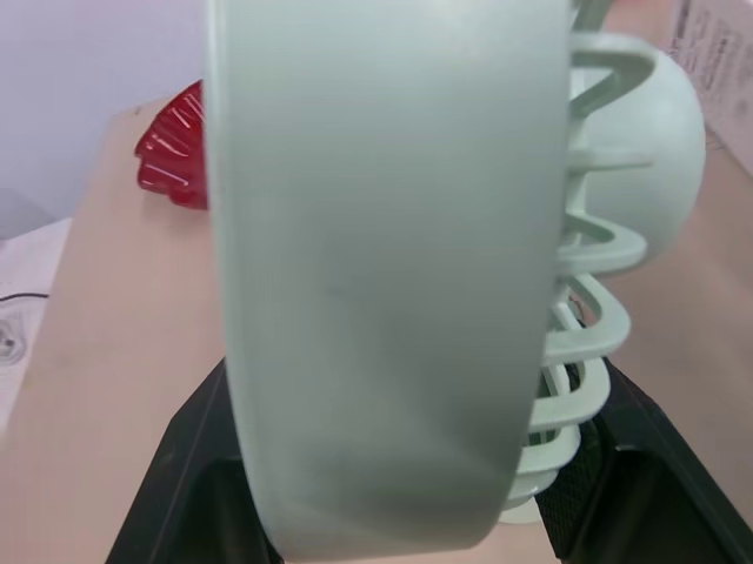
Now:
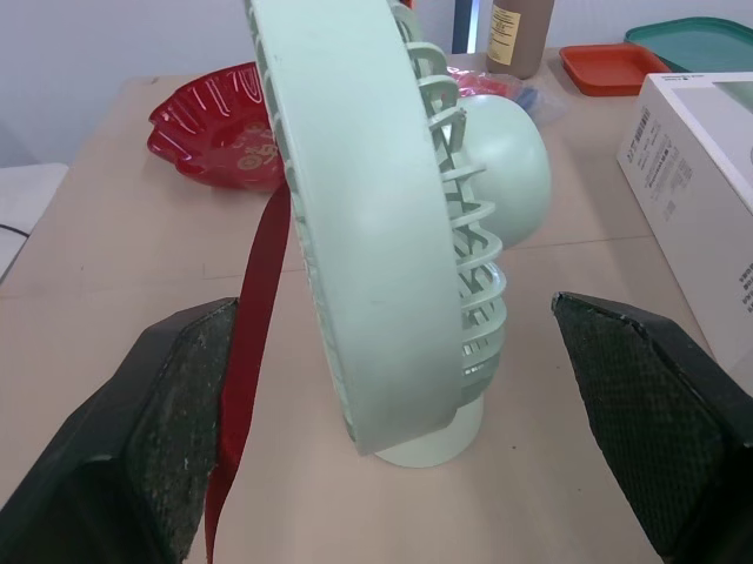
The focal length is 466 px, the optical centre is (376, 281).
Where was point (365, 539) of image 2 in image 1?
out of view
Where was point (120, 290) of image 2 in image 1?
[144, 343]
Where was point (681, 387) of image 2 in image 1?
on the gripper
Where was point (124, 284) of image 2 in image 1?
[146, 336]
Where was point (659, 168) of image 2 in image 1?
[717, 64]
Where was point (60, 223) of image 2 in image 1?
[72, 284]
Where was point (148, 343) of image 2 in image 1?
on the gripper
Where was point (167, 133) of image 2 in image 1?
[156, 163]
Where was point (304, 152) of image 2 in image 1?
moved
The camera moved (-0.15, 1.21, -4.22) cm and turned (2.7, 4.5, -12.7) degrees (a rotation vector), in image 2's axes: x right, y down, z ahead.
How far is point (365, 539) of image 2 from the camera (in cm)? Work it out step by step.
Same point in image 1: out of view, so can't triangulate
Estimated depth ≈ 24.3 cm
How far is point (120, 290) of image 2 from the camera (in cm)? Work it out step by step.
Same point in image 1: (144, 343)
Lens distortion: small
Without the rotation = (144, 343) rotated by (-2.7, -4.5, 12.7) degrees = (84, 309)
Shift in x = 84 - 120 = -36 px
Pixels from centre = 84 - 376 = -292 px
Depth = (focal length * move right - pixels from centre * move ahead) / shift = (466 * (-0.15) - (-292) * (-4.22)) / (-36) = (-69.9 - 1232.24) / (-36) = -1302.14 / (-36) = 36.2 cm
